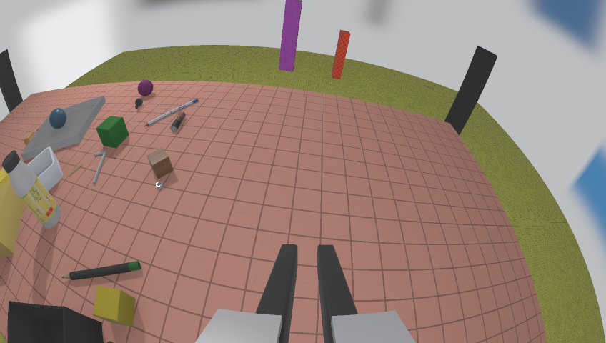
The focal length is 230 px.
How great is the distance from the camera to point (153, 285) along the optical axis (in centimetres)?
18.1

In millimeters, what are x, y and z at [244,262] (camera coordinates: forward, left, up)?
(222, 62, -98)

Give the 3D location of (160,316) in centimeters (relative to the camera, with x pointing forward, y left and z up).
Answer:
(16.0, 14.2, -14.4)

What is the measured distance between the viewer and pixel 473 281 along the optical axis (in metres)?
0.222

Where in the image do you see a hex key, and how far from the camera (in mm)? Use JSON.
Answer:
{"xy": [100, 165], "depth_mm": 274}

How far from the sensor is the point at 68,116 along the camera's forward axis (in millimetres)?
364

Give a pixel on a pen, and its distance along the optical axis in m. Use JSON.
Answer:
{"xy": [103, 271], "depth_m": 0.164}

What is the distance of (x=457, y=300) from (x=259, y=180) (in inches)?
12.34

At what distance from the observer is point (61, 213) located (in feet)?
0.649

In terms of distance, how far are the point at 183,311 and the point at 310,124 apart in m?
0.370

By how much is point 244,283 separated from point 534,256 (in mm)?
2561

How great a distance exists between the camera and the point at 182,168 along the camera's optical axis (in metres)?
0.304

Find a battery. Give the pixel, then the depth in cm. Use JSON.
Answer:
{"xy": [177, 121], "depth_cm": 36.6}

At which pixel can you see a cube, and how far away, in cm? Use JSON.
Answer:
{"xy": [114, 306], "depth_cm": 12.8}

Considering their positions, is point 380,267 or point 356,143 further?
point 356,143

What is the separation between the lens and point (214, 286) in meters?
0.197

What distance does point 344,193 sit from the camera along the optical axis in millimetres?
313

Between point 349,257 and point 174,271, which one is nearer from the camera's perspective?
point 174,271

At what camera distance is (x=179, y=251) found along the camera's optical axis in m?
0.216

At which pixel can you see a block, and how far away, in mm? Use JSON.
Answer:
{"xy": [160, 163], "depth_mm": 274}

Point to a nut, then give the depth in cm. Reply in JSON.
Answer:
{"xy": [159, 184], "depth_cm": 27.5}

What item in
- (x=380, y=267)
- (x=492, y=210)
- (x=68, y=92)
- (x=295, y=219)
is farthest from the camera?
(x=68, y=92)

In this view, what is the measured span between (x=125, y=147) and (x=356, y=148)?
0.424m
